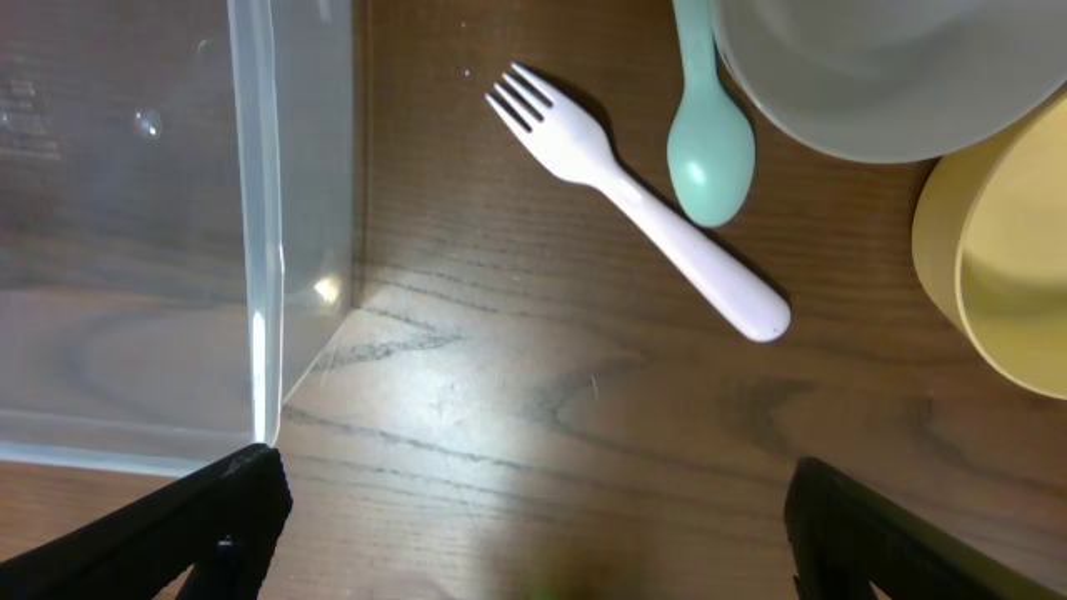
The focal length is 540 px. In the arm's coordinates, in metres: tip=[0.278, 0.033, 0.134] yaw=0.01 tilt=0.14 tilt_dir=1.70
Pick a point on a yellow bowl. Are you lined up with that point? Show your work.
Yellow bowl: at (991, 172)
Spot straight below the gripper: (536, 281)
Offset right in the picture ≈ 0.146 m
Offset up in the picture ≈ 0.051 m
Picture right, in the arm's axes = (cos(yaw), sin(yaw)) = (cos(0.01), sin(0.01)) = (1.000, 0.010)
Picture up, in the arm's axes = (-sin(yaw), cos(yaw)) = (-0.010, 1.000)
Move = offset right × picture right + offset up × picture up = 0.146 × (1.000, 0.010) + 0.051 × (-0.010, 1.000) = (0.145, 0.052) m
New position = tip + move = (0.278, 0.033) + (0.145, 0.052) = (0.423, 0.085) m
Distance to move = √(0.145² + 0.052²) = 0.154 m
Lined up (within 0.02 m)? 0.154 ≥ 0.02, so no
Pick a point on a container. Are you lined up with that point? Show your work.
Container: at (179, 125)
Spot straight below the gripper: (536, 281)
Offset right in the picture ≈ -0.149 m
Offset up in the picture ≈ 0.065 m
Picture right, in the arm's axes = (cos(yaw), sin(yaw)) = (cos(0.01), sin(0.01)) = (1.000, 0.010)
Picture up, in the arm's axes = (-sin(yaw), cos(yaw)) = (-0.010, 1.000)
Move = offset right × picture right + offset up × picture up = -0.149 × (1.000, 0.010) + 0.065 × (-0.010, 1.000) = (-0.150, 0.064) m
New position = tip + move = (0.278, 0.033) + (-0.150, 0.064) = (0.128, 0.097) m
Distance to move = √((-0.150)² + 0.064²) = 0.163 m
Lined up (within 0.02 m)? 0.163 ≥ 0.02, so no
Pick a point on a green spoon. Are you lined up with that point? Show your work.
Green spoon: at (709, 142)
Spot straight below the gripper: (536, 281)
Offset right in the picture ≈ 0.066 m
Offset up in the picture ≈ 0.059 m
Picture right, in the arm's axes = (cos(yaw), sin(yaw)) = (cos(0.01), sin(0.01)) = (1.000, 0.010)
Picture up, in the arm's axes = (-sin(yaw), cos(yaw)) = (-0.010, 1.000)
Move = offset right × picture right + offset up × picture up = 0.066 × (1.000, 0.010) + 0.059 × (-0.010, 1.000) = (0.065, 0.060) m
New position = tip + move = (0.278, 0.033) + (0.065, 0.060) = (0.343, 0.093) m
Distance to move = √(0.065² + 0.060²) = 0.088 m
Lined up (within 0.02 m)? 0.088 ≥ 0.02, so no
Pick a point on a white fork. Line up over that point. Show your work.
White fork: at (561, 135)
Spot straight below the gripper: (536, 281)
Offset right in the picture ≈ 0.009 m
Offset up in the picture ≈ 0.061 m
Picture right, in the arm's axes = (cos(yaw), sin(yaw)) = (cos(0.01), sin(0.01)) = (1.000, 0.010)
Picture up, in the arm's axes = (-sin(yaw), cos(yaw)) = (-0.010, 1.000)
Move = offset right × picture right + offset up × picture up = 0.009 × (1.000, 0.010) + 0.061 × (-0.010, 1.000) = (0.008, 0.061) m
New position = tip + move = (0.278, 0.033) + (0.008, 0.061) = (0.286, 0.094) m
Distance to move = √(0.008² + 0.061²) = 0.062 m
Lined up to begin with (within 0.02 m)? 0.062 ≥ 0.02, so no
